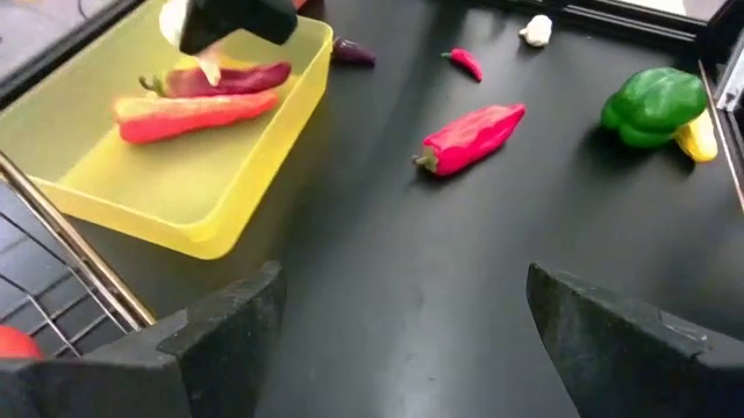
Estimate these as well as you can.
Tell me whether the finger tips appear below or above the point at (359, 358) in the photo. above
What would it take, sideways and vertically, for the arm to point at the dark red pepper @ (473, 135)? 82 mm to the right / 3 mm up
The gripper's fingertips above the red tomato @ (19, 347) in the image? yes
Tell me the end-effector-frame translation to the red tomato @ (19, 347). 208 mm to the left / 86 mm down / 72 mm forward
